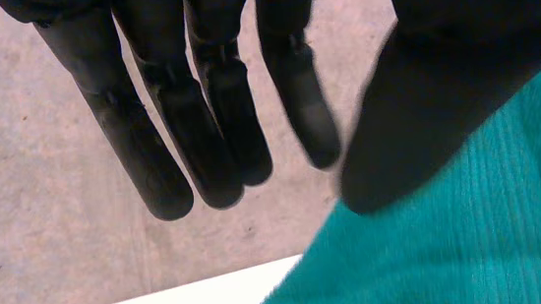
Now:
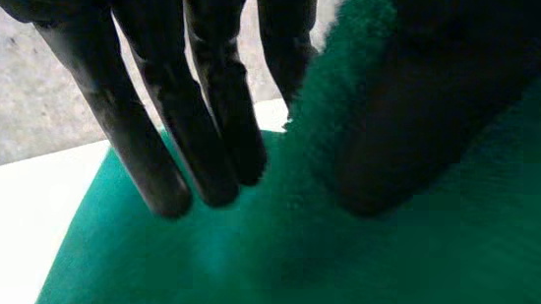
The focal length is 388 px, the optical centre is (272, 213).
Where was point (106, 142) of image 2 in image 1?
[244, 272]
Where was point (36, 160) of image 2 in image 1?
[193, 286]
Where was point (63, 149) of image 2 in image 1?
[212, 276]
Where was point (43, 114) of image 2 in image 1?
[203, 251]
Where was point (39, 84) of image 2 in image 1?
[203, 229]
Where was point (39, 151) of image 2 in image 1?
[196, 277]
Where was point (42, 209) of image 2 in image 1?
out of view
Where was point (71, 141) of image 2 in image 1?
[219, 270]
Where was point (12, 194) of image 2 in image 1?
out of view
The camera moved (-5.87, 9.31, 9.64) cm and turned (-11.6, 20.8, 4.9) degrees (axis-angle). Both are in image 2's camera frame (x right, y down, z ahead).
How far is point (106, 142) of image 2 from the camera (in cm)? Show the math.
Same point in image 1: (244, 272)
Lens distortion: small
With the camera's turn undone = (244, 272) rotated by (11.6, -20.8, -4.9) degrees = (95, 203)
Parallax in y = 203 − 142 = 61 px
Pixels from centre = 203 − 213 = -10 px
Depth = (focal length × move down − pixels from centre × move ahead) / parallax = (388 × 9.31 − (-10) × 9.64) / 61 = (3612.28 − (-96.4)) / 61 = 3708.68 / 61 = 60.8 cm
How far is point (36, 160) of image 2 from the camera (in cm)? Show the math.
Same point in image 1: (193, 286)
Lens distortion: small
With the camera's turn undone = (193, 286) rotated by (11.6, -20.8, -4.9) degrees = (34, 225)
Parallax in y = 225 − 160 = 65 px
Pixels from centre = 225 − 213 = 12 px
Depth = (focal length × move down − pixels from centre × move ahead) / parallax = (388 × 9.31 − 12 × 9.64) / 65 = (3612.28 − 115.68) / 65 = 3496.6 / 65 = 53.8 cm
